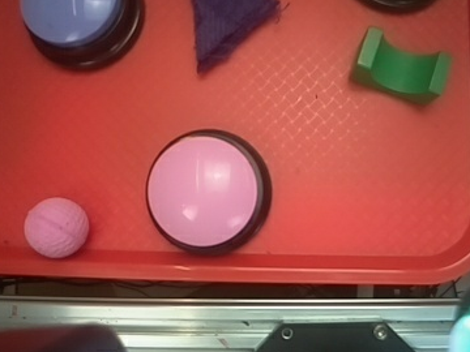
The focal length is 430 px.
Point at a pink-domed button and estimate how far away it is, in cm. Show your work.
Location: (208, 193)
Edge pixels: (146, 192), (269, 192)
Apparent size = 269 - 146 = 123 px
Physical size ≈ 7.9 cm
Distance from the camera = focal length · physical size / apparent size = 430 · 7.9 / 123 = 27.6 cm
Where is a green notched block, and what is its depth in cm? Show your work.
Location: (400, 64)
Edge pixels: (359, 52), (445, 83)
Apparent size = √((445 - 359)² + (83 - 52)²) = 91 px
Physical size ≈ 6.1 cm
Distance from the camera = focal length · physical size / apparent size = 430 · 6.1 / 91 = 28.8 cm
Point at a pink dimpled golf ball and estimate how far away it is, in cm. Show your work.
Location: (58, 227)
Edge pixels: (27, 213), (85, 242)
Apparent size = √((85 - 27)² + (242 - 213)²) = 65 px
Physical size ≈ 4.0 cm
Distance from the camera = focal length · physical size / apparent size = 430 · 4.0 / 65 = 26.5 cm
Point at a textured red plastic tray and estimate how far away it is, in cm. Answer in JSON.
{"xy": [329, 193], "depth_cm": 30.3}
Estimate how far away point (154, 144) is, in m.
0.303
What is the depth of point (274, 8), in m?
0.307
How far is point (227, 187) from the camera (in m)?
0.275
